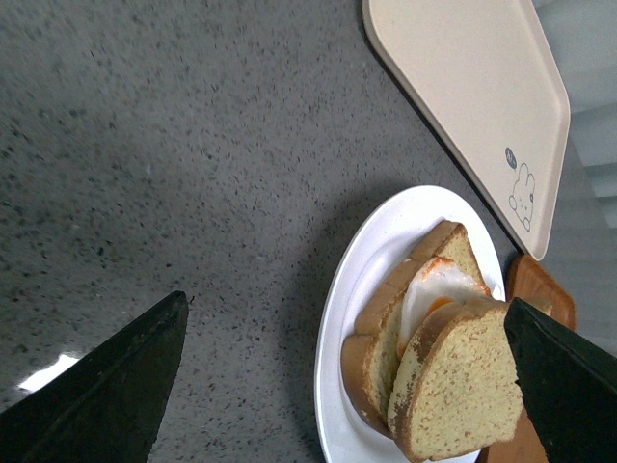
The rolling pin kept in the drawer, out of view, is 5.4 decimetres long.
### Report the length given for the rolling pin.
5.4 decimetres

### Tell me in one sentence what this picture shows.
A gripper's two dark fingers reach over a speckled dark counter, where a white plate holds slices of bread with what looks like a fried egg between them, near a pale board with a small animal drawing.

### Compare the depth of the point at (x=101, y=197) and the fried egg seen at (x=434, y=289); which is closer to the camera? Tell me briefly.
The point at (x=101, y=197), by the look of it.

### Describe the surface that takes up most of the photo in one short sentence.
It is a dark grey, speckled countertop.

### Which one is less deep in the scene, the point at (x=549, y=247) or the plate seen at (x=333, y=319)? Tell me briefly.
The plate seen at (x=333, y=319), I think.

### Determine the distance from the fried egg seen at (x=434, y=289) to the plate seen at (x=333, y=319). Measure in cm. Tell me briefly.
Best guess: 8.7cm.

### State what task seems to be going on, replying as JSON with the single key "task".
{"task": "making an egg sandwich on a plate"}

